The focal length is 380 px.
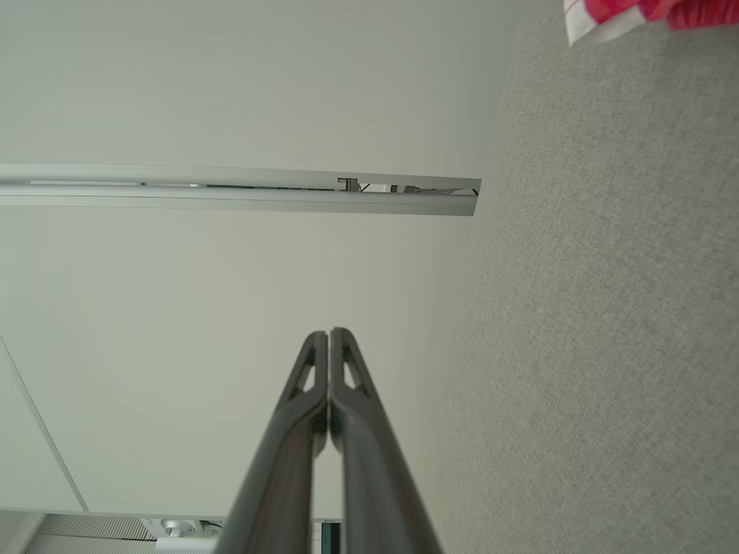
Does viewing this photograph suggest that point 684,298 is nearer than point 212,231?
Yes

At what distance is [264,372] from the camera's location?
79.4 centimetres

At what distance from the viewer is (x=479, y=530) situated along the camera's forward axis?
0.295 meters

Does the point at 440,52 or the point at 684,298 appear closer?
the point at 684,298

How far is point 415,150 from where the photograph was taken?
0.666 meters

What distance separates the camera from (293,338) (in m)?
0.770

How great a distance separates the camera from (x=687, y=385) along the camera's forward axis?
14.7cm

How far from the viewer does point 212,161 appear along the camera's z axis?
632 mm

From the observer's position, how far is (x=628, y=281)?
7.05 inches

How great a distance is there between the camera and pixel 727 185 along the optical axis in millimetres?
141

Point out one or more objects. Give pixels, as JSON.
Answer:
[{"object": "garment", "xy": [650, 13]}]

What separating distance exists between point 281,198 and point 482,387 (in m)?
0.485

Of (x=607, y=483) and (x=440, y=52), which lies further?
(x=440, y=52)

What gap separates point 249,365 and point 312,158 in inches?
17.36

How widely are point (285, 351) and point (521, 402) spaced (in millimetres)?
601

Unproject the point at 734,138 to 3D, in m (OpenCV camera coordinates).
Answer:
(0.123, -0.046, 0.140)

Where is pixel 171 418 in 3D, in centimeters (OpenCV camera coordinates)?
(-45.4, 32.3, 80.3)

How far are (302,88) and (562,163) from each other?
0.484 m
